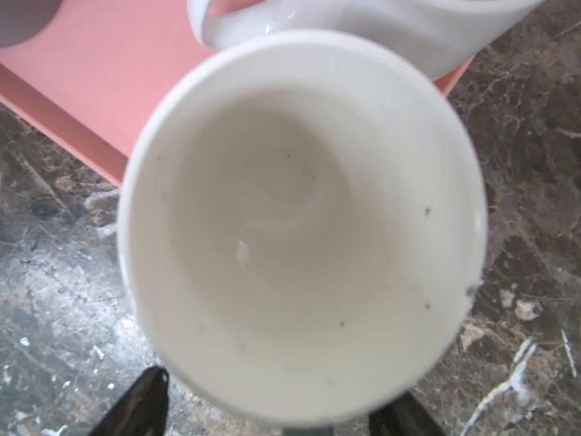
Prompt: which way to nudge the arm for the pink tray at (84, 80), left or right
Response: Left

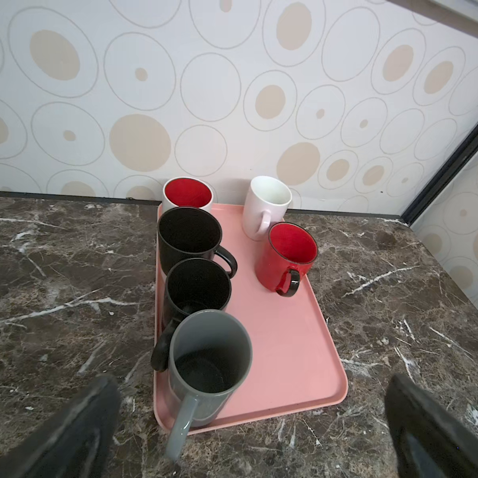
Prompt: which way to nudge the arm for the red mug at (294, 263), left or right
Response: Right

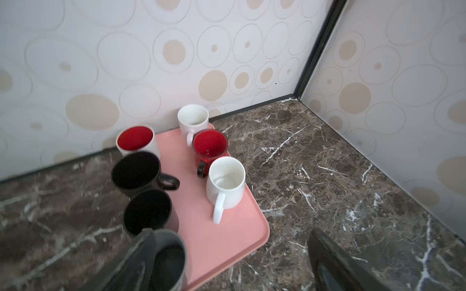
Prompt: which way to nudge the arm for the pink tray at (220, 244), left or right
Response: Left

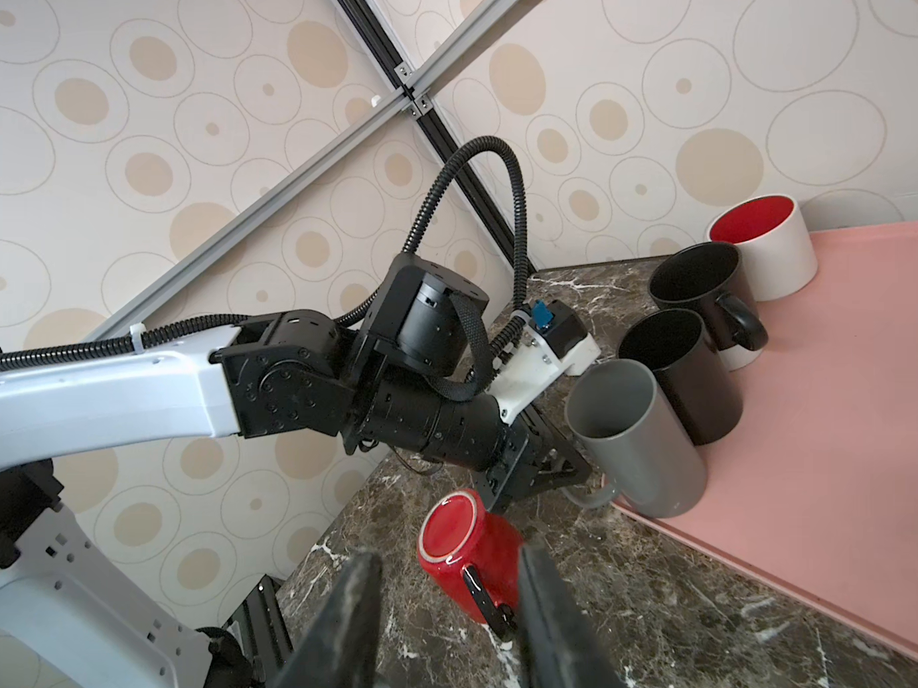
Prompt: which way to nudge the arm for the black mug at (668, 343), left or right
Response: Right

